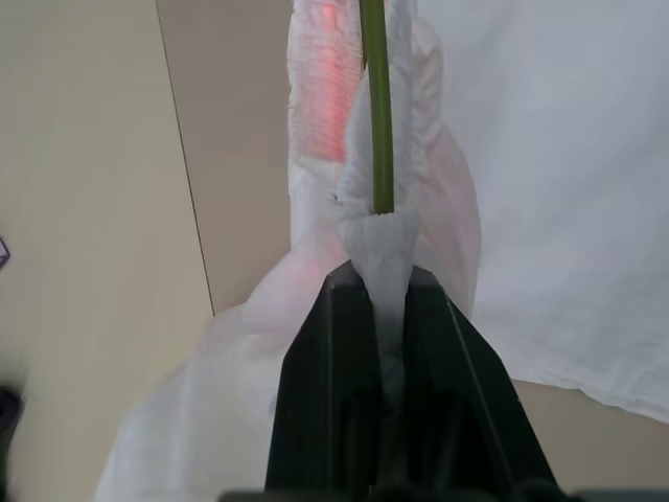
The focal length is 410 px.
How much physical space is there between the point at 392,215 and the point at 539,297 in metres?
0.16

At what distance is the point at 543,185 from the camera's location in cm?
20.9

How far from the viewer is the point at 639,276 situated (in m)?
0.19

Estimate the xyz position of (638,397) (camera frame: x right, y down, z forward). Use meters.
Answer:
(0.137, 0.065, 0.182)

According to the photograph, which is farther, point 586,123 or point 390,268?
point 586,123

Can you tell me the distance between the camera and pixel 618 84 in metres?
0.21

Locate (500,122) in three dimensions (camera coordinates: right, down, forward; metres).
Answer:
(0.090, -0.071, 0.221)

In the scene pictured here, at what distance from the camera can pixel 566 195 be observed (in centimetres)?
20.5

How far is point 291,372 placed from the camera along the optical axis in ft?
0.20

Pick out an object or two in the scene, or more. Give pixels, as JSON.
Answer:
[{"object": "wire hanger", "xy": [375, 106]}]

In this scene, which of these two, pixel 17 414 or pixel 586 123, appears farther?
pixel 17 414

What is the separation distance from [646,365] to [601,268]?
4.7 cm

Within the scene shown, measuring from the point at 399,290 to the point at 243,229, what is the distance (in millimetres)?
207

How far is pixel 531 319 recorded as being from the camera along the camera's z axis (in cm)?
20.1

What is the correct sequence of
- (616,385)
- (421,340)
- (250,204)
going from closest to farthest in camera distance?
(421,340), (616,385), (250,204)

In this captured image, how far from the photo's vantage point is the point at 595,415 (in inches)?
7.35

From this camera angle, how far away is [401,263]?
6.9 cm

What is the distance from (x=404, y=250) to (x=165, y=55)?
32.8 centimetres
